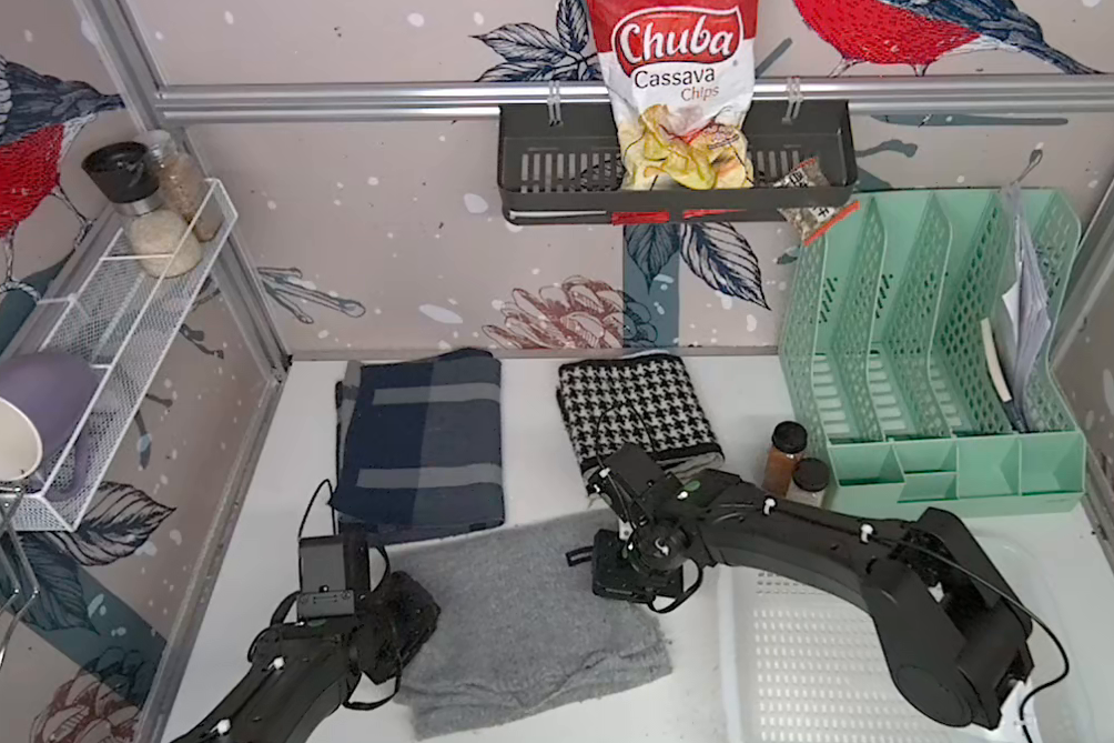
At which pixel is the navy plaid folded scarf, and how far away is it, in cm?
(426, 429), 111.8 cm
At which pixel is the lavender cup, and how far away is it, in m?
(37, 405), 0.620 m
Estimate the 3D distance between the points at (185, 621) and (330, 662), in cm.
51.8
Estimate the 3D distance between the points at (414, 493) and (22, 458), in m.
0.472
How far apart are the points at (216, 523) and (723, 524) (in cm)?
77.5
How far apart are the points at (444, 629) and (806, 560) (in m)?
0.467
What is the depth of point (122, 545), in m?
0.922
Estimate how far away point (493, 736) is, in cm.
86.6
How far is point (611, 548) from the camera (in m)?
0.874
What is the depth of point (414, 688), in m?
0.841
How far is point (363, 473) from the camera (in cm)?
107.6
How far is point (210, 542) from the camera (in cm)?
109.0
